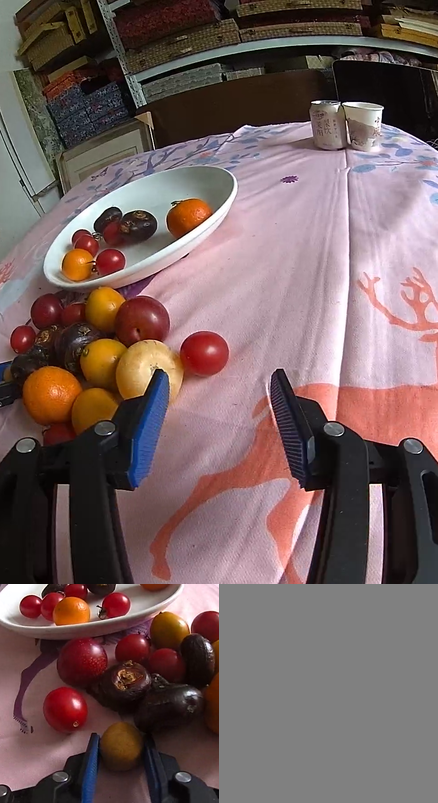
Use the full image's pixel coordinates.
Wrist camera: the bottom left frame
1. Looking at the small yellow-green fruit at pixel column 121, row 745, how wide is it? Reply in plain English.
The true width of the small yellow-green fruit at pixel column 121, row 745 is 2.5 cm.
2. How far away from the viewer does the small yellow-green fruit at pixel column 121, row 745 sit? Reply in plain English.
Looking through the camera, the small yellow-green fruit at pixel column 121, row 745 is about 10.8 cm away.
